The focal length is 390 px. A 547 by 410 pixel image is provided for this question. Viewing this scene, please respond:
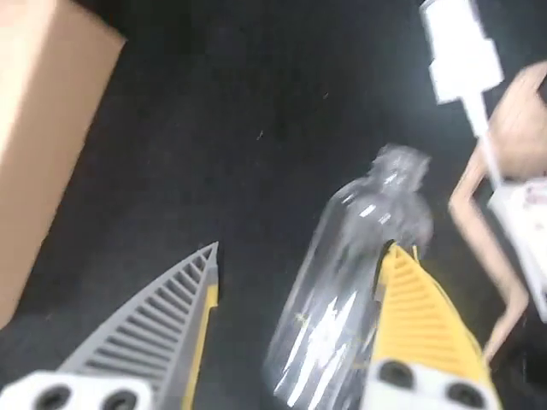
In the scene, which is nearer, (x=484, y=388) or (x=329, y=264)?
(x=484, y=388)

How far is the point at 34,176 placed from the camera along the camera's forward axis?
0.163 m

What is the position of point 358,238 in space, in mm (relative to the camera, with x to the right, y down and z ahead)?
(44, 18, 182)

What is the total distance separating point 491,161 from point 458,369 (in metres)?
0.129

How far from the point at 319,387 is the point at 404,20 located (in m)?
0.178

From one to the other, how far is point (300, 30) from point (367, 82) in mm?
39

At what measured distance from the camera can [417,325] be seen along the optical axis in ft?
0.310

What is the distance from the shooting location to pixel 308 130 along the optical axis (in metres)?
0.182

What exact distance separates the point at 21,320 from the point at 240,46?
0.584 feet

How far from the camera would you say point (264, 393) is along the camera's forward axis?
0.656 ft

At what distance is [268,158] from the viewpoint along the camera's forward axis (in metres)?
0.184

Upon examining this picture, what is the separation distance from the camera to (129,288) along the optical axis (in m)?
0.197

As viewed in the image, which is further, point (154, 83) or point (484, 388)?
point (154, 83)

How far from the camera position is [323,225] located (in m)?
0.187

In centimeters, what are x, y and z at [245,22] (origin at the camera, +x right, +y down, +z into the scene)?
(-0.8, -8.3, 18.0)

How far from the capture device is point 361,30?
0.177m

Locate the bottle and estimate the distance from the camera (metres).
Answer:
(346, 291), 0.183 metres
